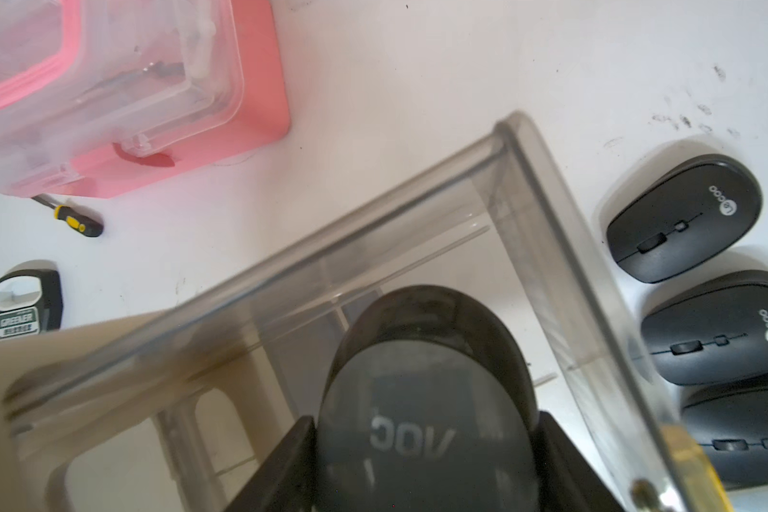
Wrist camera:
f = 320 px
[request] How do I get my jaws over to the black mice located at (697, 211)? Need all three directions.
[reply] right 18.1 centimetres, up 1.8 centimetres, forward 13.8 centimetres
